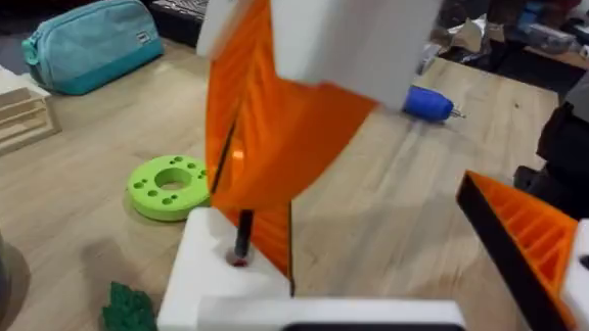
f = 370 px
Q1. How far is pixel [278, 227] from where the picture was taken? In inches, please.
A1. 5.6

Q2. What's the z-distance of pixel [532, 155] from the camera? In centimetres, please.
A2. 57.9

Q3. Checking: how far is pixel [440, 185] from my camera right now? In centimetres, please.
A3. 48.4

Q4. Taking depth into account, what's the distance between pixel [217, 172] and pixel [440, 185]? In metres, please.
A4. 0.401

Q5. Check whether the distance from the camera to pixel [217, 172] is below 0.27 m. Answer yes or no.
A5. yes

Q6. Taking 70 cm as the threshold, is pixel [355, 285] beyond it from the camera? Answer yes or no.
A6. no

